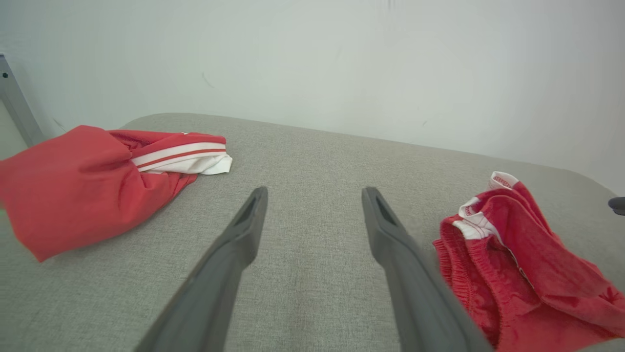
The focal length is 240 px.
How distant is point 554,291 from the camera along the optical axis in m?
0.16

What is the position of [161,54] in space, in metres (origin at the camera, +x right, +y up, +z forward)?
(-0.342, 0.261, 0.534)

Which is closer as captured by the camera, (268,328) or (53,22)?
(268,328)

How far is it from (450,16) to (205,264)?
2.093ft

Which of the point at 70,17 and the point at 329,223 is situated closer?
the point at 329,223

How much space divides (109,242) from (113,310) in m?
0.06

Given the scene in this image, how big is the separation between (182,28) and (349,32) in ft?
1.19

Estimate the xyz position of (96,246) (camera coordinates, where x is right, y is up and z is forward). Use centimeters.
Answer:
(-18.5, -6.7, 19.8)

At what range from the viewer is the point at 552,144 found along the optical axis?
2.126ft

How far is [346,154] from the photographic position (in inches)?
14.69

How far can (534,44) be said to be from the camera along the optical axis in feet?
1.69

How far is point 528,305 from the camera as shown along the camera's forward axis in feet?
0.57

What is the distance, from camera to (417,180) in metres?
0.34

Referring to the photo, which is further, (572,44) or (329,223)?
(572,44)

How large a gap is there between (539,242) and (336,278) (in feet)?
0.52

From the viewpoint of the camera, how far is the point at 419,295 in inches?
2.32

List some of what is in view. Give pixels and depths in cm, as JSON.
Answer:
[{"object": "garment", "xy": [513, 263], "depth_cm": 19.3}]

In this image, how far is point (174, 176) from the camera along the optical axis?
9.91 inches
